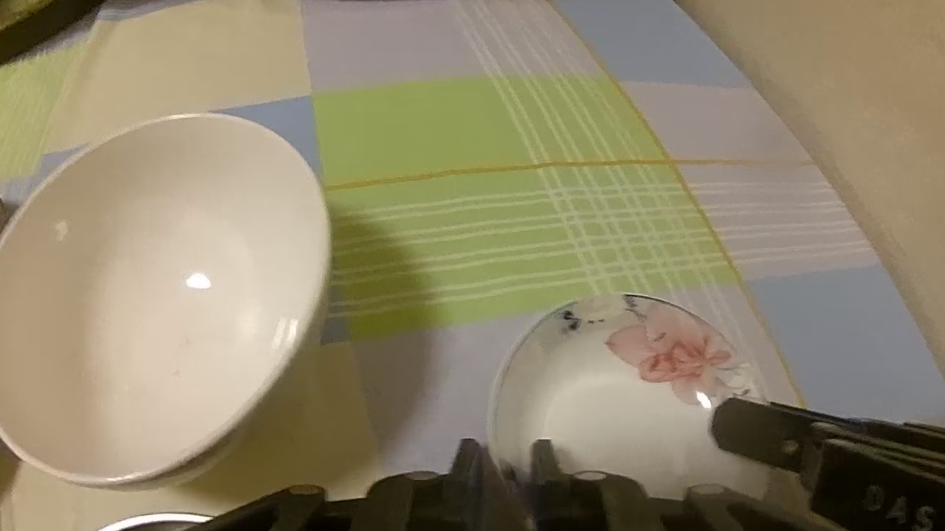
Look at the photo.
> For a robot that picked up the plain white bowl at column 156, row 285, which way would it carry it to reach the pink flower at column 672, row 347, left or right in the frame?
right
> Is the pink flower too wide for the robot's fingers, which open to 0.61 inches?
yep
